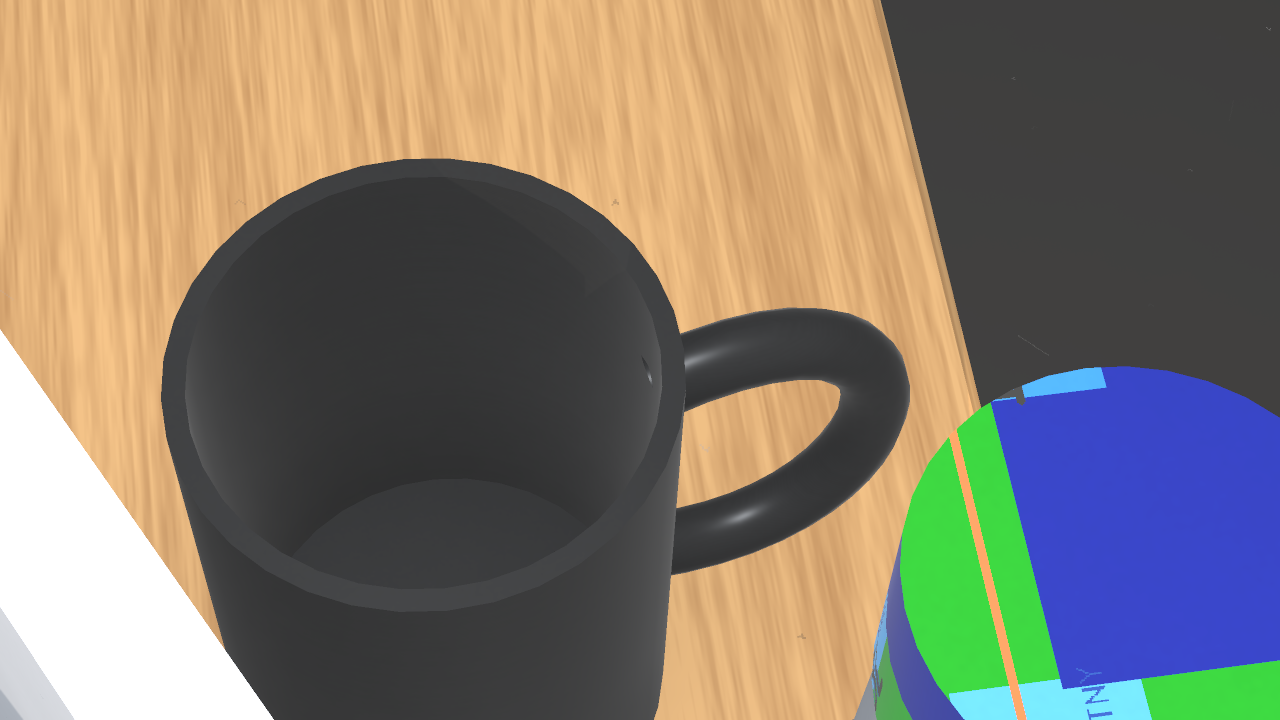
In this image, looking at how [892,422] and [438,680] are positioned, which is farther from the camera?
[892,422]

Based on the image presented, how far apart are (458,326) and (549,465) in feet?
0.12

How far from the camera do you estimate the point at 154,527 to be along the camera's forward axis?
41.6 cm

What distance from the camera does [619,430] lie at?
0.37m

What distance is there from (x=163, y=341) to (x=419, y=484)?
5.3 centimetres

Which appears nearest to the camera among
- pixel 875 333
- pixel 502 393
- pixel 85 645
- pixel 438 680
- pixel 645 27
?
pixel 85 645

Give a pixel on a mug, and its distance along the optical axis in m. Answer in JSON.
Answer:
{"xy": [475, 446], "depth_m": 0.407}

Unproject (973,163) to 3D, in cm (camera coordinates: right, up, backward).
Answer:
(16.5, 9.7, -128.5)

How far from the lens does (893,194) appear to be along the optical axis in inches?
17.79

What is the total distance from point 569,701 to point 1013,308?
0.92 meters

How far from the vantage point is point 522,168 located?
0.45 metres

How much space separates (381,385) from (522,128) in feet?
0.28

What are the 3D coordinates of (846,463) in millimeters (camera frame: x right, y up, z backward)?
(30, -15, -379)

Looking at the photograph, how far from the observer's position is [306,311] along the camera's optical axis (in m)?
0.36

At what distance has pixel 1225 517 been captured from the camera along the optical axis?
16.1 cm

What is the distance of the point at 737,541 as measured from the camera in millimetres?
390

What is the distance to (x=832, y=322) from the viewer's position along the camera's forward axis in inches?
13.75

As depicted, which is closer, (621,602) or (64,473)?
(64,473)
